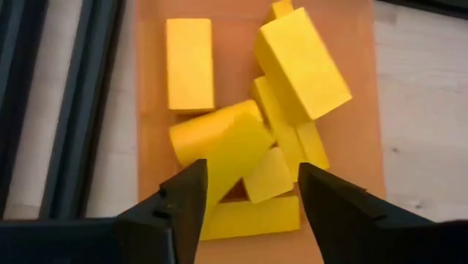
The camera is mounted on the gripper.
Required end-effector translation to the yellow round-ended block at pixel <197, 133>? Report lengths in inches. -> left: 1.4, then up: 0.2, then forward: 1.8
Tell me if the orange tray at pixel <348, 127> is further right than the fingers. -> Yes.
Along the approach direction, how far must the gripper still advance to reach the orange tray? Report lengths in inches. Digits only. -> 3.5
